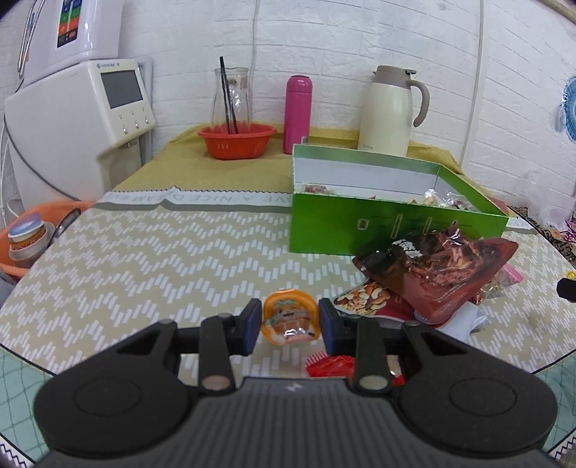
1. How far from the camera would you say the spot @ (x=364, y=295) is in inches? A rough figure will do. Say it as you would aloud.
Nine inches
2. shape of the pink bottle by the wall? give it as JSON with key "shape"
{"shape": "cylindrical"}
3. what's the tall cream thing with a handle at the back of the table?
It's a jug, probably a thermos type.
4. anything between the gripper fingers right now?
a small round clear and orange object
